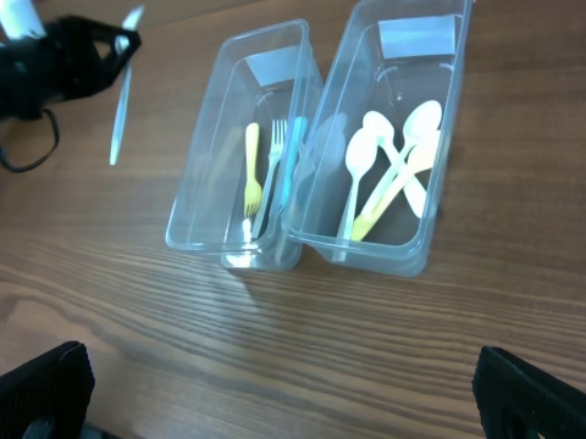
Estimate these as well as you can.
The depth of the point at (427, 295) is 15.6 inches.
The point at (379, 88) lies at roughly 20.7 inches from the camera.
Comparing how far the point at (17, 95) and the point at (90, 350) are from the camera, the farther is the point at (90, 350).
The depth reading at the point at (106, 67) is 14.5 inches.
